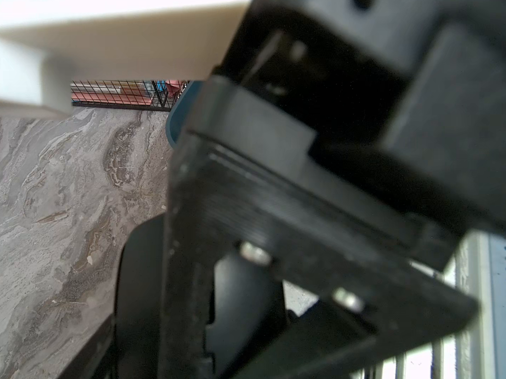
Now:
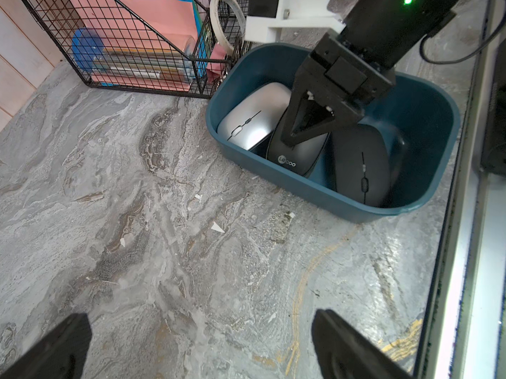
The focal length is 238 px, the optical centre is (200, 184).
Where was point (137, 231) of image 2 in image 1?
[105, 247]
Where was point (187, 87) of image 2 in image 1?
[148, 101]
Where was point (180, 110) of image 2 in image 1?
[143, 123]
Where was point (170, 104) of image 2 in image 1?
[133, 118]
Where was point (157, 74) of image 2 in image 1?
[117, 89]
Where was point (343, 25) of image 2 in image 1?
moved
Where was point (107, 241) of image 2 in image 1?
[73, 261]
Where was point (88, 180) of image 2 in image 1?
[50, 199]
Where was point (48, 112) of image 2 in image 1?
[4, 131]
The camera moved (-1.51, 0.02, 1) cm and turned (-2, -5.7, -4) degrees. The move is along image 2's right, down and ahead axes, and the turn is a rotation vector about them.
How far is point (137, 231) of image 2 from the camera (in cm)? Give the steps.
In image 1: (105, 247)
Lens distortion: small
With the camera's turn undone = (105, 247) rotated by (2, 5.7, 4) degrees = (128, 231)
Disparity in x = 128 - 137 = -9 px, too small to triangulate
Depth by eye ≈ 32.6 cm
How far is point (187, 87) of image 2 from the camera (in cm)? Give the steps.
In image 1: (148, 101)
Lens distortion: small, but non-square pixels can throw off triangulation
Depth by eye ≈ 40.1 cm
